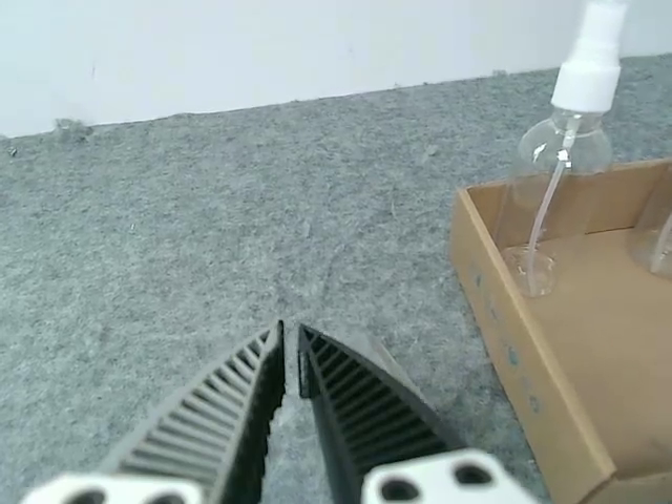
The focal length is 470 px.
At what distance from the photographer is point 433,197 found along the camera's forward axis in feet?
1.330

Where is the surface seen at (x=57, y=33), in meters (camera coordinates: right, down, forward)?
(-0.291, -0.234, 0.496)

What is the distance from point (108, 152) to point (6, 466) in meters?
0.326

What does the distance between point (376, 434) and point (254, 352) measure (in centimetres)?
4.1

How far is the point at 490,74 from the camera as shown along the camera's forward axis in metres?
0.552

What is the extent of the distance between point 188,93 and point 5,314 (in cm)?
31.3

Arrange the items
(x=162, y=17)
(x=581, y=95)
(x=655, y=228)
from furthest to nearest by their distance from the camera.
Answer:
(x=162, y=17) > (x=655, y=228) > (x=581, y=95)

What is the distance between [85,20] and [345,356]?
1.741 ft

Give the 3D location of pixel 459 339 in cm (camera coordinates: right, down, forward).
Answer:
(8.1, 5.5, 31.1)

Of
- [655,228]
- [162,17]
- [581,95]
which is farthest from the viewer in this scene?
[162,17]

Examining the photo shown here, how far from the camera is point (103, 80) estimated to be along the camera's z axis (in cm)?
53.7

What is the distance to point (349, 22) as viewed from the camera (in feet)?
1.644

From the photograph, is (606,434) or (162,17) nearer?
(606,434)

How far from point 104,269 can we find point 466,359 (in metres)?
0.284

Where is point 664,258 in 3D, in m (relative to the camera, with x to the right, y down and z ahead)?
(0.218, 0.002, 0.315)

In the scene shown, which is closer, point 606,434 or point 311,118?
point 606,434

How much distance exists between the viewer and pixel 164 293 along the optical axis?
35.6cm

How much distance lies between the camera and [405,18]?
499mm

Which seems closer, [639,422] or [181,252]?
[639,422]

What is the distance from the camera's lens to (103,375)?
1.024 ft

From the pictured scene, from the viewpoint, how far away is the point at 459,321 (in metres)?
0.319

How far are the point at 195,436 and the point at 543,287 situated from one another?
11.11 inches

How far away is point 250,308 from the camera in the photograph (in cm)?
34.0
